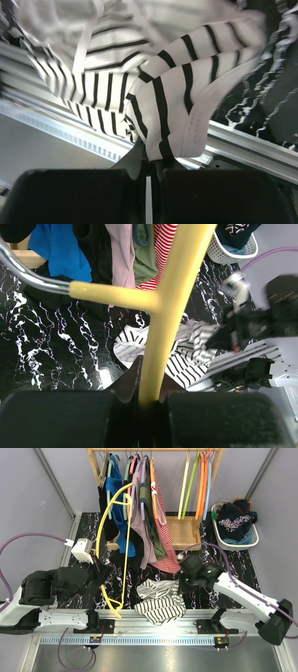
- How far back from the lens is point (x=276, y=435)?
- approximately 2.9 cm
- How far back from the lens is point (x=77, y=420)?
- approximately 3.4 cm
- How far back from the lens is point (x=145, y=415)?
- approximately 7.4 cm
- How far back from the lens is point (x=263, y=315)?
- approximately 34.0 cm
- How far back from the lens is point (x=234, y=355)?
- approximately 68.3 cm
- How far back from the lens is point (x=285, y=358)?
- approximately 77.6 cm
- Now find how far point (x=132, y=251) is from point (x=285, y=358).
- approximately 77.5 cm
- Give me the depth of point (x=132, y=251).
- approximately 43.0 cm
